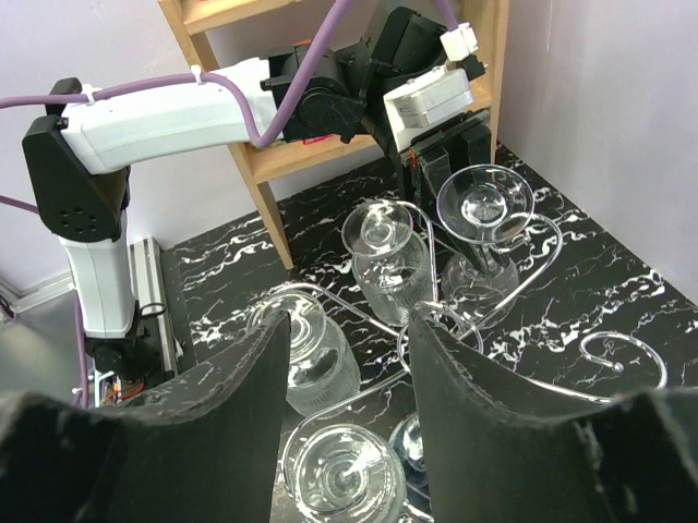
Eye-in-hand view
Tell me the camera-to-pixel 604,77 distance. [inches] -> 22.8 inches.
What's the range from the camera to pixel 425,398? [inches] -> 4.5 inches.
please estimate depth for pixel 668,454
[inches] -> 1.3 inches.
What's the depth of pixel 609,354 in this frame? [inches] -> 22.9 inches.
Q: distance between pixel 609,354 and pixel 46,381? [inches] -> 35.0 inches.
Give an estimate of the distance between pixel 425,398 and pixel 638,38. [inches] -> 23.6 inches.
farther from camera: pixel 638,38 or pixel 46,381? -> Pixel 46,381.
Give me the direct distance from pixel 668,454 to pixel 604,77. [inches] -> 27.1 inches.
